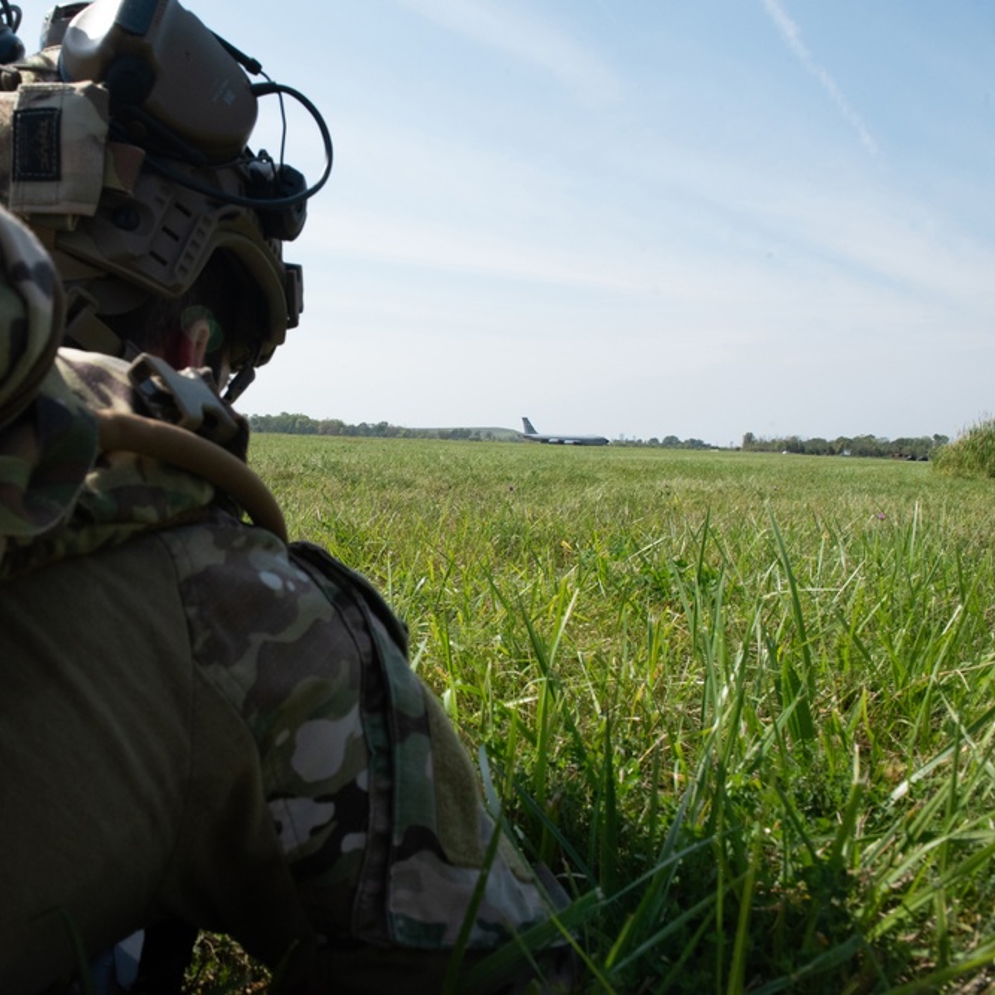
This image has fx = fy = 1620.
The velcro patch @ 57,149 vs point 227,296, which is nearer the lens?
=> The closer one is the velcro patch @ 57,149.
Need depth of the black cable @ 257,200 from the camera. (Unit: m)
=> It's about 1.31 meters away.
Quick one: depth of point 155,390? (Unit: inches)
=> Point 155,390 sits about 33 inches away.
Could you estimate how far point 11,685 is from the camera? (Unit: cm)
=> Somewhere near 77 centimeters.
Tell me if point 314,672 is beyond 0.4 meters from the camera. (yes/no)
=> Yes
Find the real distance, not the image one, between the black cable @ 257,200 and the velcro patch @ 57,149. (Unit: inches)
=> Looks like 7 inches.
